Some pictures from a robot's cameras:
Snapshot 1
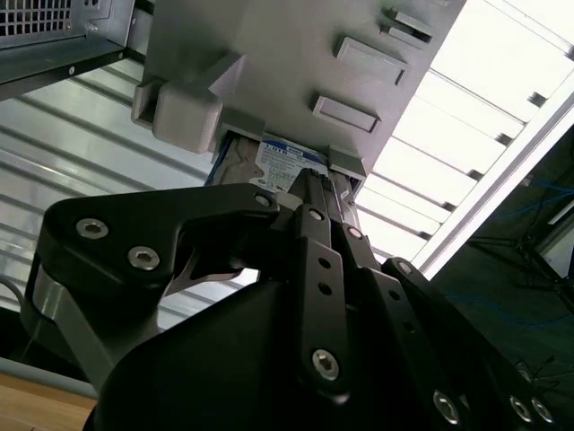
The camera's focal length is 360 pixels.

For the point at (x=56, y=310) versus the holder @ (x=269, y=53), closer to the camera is the point at (x=56, y=310).
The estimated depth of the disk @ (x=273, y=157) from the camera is 27.4 centimeters.
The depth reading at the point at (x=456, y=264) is 137.5 centimeters.
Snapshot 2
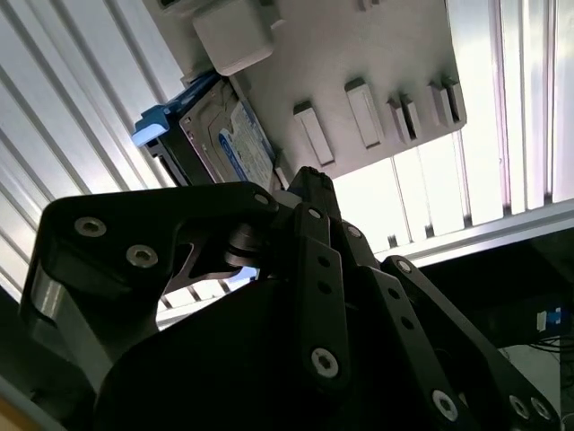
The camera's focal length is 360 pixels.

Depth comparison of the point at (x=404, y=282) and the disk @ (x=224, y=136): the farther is the disk @ (x=224, y=136).
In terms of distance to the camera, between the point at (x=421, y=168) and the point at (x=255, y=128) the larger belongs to the point at (x=421, y=168).
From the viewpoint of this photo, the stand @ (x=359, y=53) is 28.1 centimeters away.
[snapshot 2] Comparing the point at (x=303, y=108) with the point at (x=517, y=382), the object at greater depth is the point at (x=303, y=108).
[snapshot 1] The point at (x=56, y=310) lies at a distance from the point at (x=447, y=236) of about 37.4 centimeters.
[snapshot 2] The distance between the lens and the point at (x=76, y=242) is 7.3 centimeters.
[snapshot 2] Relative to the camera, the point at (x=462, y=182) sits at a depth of 34.5 centimeters.
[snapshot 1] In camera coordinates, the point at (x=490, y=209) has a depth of 35.9 centimeters.
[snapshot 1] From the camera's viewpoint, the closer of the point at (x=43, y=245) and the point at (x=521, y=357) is the point at (x=43, y=245).
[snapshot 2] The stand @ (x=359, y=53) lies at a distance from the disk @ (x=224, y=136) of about 14.3 centimeters.
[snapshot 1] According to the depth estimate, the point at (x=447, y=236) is 37.8 centimeters from the camera.
